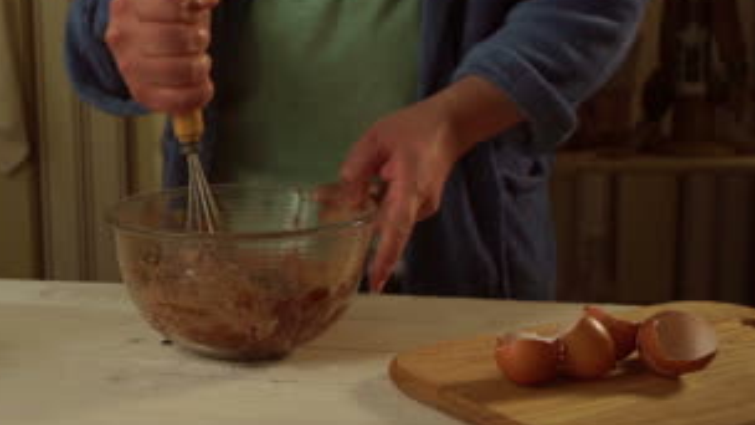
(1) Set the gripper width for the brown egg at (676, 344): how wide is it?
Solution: 0.044 m
